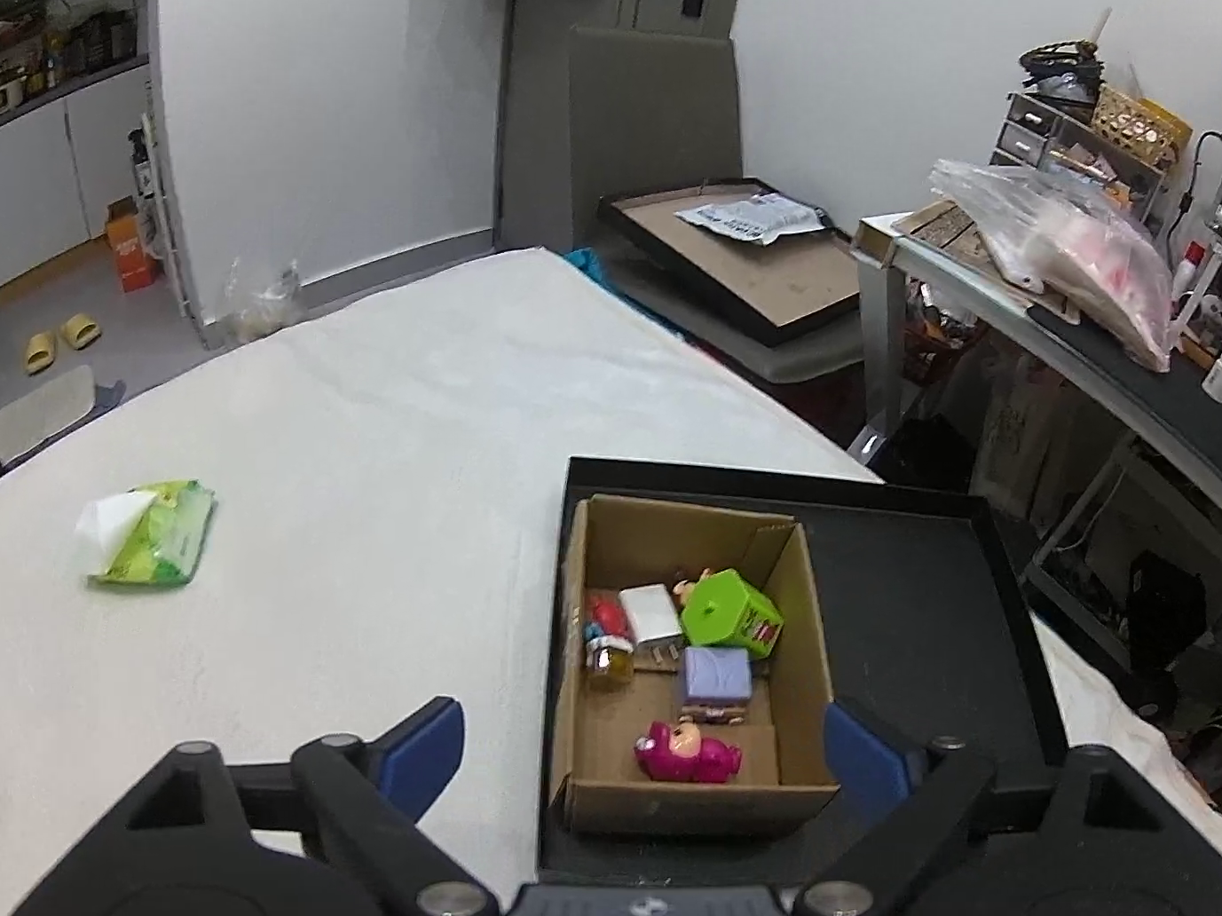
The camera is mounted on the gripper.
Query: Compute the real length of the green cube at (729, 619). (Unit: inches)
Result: 2.8 in
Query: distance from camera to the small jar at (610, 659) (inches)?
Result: 17.1 in
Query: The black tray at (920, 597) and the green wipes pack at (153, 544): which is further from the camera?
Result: the black tray
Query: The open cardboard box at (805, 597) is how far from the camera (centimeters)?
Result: 41.8 cm
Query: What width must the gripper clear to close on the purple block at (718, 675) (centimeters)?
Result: 4.6 cm
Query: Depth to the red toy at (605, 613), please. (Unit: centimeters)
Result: 45.0 cm
